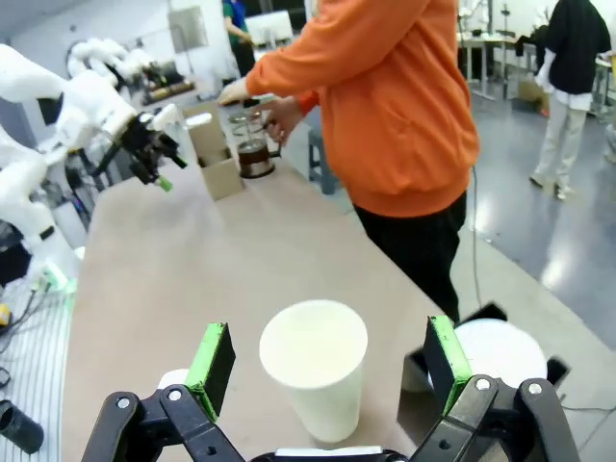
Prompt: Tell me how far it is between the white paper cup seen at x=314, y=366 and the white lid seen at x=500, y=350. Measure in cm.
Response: 15.2cm

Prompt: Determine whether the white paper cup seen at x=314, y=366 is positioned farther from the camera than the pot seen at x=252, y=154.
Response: no

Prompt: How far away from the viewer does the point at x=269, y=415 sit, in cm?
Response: 39.1cm

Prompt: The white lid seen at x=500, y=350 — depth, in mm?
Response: 244mm

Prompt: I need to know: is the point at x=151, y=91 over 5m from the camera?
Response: no

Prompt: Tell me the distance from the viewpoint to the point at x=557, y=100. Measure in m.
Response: 1.822m

